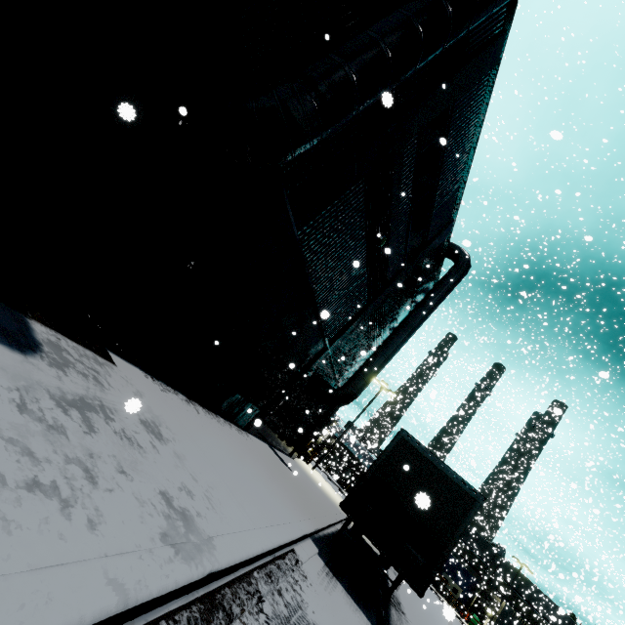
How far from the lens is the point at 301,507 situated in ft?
31.8

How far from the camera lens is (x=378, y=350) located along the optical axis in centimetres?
1667

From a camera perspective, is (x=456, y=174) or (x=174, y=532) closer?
(x=174, y=532)

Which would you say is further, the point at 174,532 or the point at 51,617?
the point at 174,532

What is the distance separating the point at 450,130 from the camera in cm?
1154

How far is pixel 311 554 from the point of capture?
7.36 m

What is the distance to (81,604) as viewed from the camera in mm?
1779

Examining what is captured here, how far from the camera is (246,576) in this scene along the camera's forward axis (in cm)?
406

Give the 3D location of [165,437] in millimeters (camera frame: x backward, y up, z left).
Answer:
(-4922, -1976, 2315)

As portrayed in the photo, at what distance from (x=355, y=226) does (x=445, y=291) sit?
32.3 feet

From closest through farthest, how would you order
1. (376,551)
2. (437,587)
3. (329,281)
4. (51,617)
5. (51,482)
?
1. (51,617)
2. (51,482)
3. (329,281)
4. (376,551)
5. (437,587)

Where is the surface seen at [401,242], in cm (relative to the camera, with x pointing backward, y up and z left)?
(-1401, 313, -401)

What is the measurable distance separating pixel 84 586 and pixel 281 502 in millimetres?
7024

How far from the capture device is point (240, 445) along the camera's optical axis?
9.48 metres

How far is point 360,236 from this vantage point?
36.5 ft

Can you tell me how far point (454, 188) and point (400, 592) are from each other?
19701mm

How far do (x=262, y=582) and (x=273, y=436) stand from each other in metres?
12.0

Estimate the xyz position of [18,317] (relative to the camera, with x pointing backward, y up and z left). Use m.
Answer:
(-4.02, -0.07, 3.78)

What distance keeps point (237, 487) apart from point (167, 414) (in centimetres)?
195

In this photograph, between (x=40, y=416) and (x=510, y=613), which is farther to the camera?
(x=510, y=613)

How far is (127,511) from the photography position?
2803mm

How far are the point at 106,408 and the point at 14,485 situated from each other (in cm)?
210

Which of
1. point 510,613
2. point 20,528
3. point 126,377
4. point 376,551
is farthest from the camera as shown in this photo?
point 510,613
